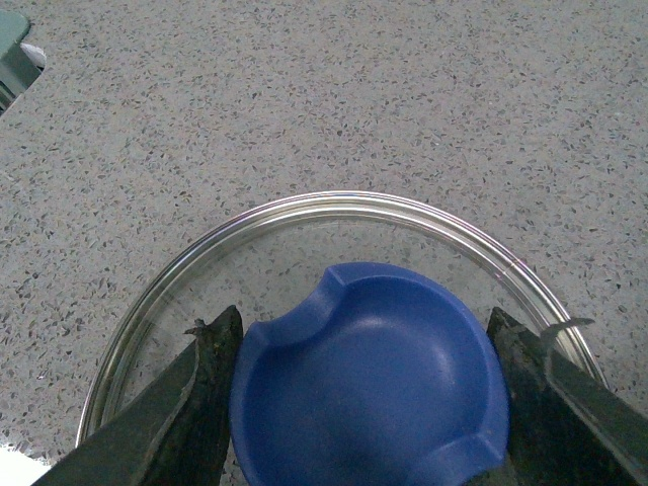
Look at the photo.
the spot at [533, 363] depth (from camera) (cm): 7.7
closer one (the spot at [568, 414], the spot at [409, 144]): spot at [568, 414]
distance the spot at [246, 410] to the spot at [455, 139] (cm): 15.5
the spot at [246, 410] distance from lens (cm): 8.3
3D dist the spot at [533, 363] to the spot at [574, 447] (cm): 1.5
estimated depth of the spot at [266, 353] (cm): 8.8
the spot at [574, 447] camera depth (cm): 6.6
